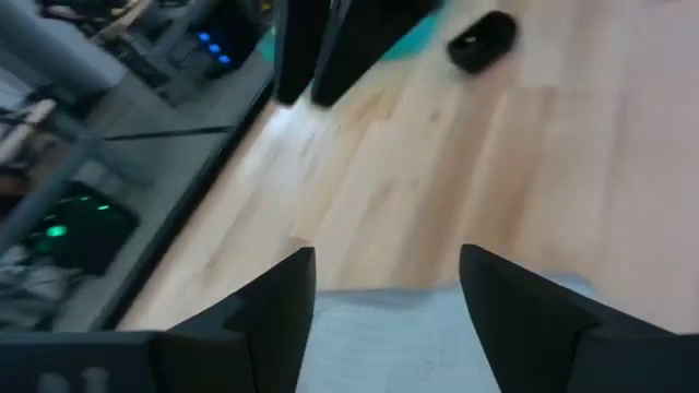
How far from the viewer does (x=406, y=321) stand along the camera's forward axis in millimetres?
241

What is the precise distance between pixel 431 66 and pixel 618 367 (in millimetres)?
388

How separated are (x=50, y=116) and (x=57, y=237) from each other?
2.720ft

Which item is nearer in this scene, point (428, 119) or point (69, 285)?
point (428, 119)

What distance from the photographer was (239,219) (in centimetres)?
41.0

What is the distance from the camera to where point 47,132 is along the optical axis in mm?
2509

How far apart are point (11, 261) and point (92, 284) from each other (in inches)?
20.20

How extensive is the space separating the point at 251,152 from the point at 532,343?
1.511 ft

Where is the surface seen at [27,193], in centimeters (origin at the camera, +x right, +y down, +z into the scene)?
(-237.0, -4.7, 254.8)

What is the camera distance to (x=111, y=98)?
14.791ft

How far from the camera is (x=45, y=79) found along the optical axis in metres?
4.190

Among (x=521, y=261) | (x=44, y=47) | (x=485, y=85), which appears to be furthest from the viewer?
(x=44, y=47)

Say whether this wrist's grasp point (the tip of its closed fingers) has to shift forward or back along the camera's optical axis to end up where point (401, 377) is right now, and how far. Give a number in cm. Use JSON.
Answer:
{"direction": "forward", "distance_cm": 11.3}

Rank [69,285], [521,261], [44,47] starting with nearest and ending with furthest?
[521,261], [69,285], [44,47]

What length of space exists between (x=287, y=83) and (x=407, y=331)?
6.91 inches

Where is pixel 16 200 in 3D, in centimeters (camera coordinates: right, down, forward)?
(-253.1, 0.0, 263.4)

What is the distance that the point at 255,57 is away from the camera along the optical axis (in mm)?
3276

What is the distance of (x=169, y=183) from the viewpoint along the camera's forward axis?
8.694 ft

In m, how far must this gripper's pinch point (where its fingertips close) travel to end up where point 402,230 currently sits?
0.179

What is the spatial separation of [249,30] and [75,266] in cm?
241.5

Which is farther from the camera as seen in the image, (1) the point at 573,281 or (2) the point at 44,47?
(2) the point at 44,47

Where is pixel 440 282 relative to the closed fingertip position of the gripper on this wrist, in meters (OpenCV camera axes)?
(0.051, 0.038, 0.136)

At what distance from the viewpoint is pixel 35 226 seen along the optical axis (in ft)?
7.456

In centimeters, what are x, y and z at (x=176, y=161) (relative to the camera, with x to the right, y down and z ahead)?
(-142.1, -31.6, 283.2)

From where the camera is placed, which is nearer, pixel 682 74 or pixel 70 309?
pixel 682 74

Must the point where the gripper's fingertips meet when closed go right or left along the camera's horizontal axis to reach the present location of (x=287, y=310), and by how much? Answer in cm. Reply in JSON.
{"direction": "left", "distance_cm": 2.4}

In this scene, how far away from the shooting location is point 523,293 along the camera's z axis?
0.072 m
